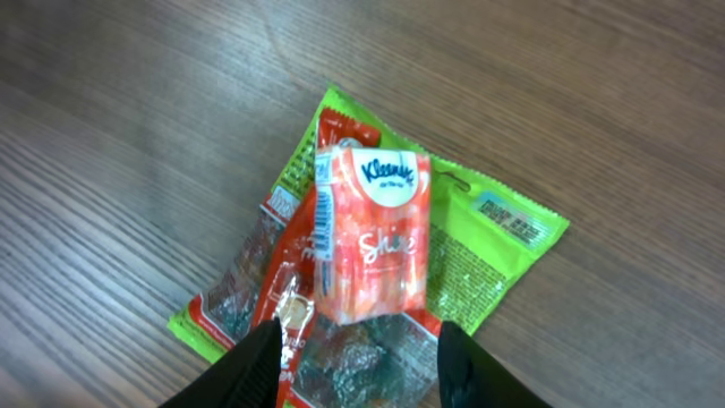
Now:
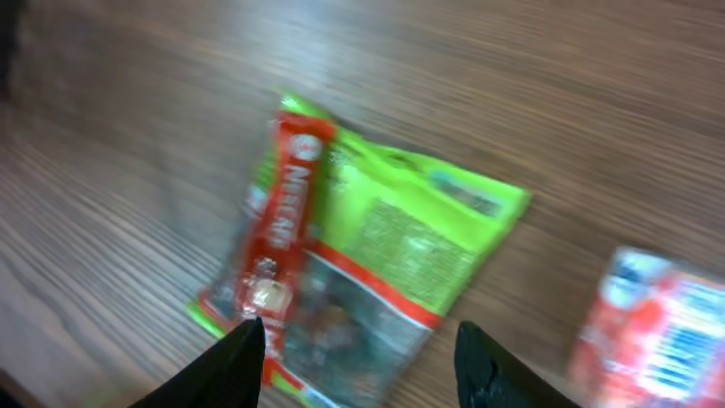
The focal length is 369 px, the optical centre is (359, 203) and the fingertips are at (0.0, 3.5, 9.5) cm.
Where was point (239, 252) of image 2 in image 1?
[257, 261]
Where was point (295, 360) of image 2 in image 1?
[307, 383]
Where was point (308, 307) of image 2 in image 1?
[330, 326]
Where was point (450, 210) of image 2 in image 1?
[488, 233]
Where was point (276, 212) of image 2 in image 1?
[310, 220]
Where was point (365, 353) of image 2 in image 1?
[385, 376]
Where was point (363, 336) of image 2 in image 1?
[385, 358]
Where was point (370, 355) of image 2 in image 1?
[391, 378]
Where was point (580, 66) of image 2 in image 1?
[619, 111]
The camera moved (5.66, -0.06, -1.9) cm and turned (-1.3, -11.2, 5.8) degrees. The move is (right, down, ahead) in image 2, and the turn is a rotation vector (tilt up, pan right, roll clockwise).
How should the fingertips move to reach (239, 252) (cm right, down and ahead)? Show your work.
In image 1: (257, 261)
Lens distortion: small
Corrected for the turn = (257, 261) rotated by (1.3, 11.2, -5.8) degrees = (337, 257)
Shift in x = 337 - 239 = 98 px
Pixels from centre = 337 - 359 = -22 px
Depth = (focal length × move right - pixels from centre × move ahead) / shift = (369 × 5.66 - (-22) × (-1.9)) / 98 = (2088.54 - 41.8) / 98 = 2046.74 / 98 = 20.9 cm
Right of the camera = (x - centre x) × depth / focal length = (239 - 359) × 20.9 / 369 = -6.8 cm
Down from the camera = (y - centre y) × depth / focal length = (252 - 203) × 20.9 / 369 = 2.8 cm
Offset = (right, down, depth) - fingertips = (-6.8, 2.8, 20.9) - (0.0, 3.5, 9.5) = (-6.8, -0.7, 11.4) cm
Would closing now pinch that exact spot? no
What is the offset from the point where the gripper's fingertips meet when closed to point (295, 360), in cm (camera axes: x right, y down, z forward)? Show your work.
In image 1: (307, 383)
Lens distortion: small
Corrected for the turn = (307, 383) rotated by (1.3, 11.2, -5.8) degrees = (397, 373)
Shift in x = 397 - 295 = 102 px
Pixels from centre = 397 - 359 = 38 px
Depth = (focal length × move right - pixels from centre × move ahead) / shift = (369 × 5.66 - 38 × (-1.9)) / 102 = (2088.54 - (-72.2)) / 102 = 2160.74 / 102 = 21.2 cm
Right of the camera = (x - centre x) × depth / focal length = (295 - 359) × 21.2 / 369 = -3.7 cm
Down from the camera = (y - centre y) × depth / focal length = (360 - 203) × 21.2 / 369 = 9.0 cm
Offset = (right, down, depth) - fingertips = (-3.7, 9.0, 21.2) - (0.0, 3.5, 9.5) = (-3.7, 5.5, 11.7) cm
Would closing now pinch that exact spot? no
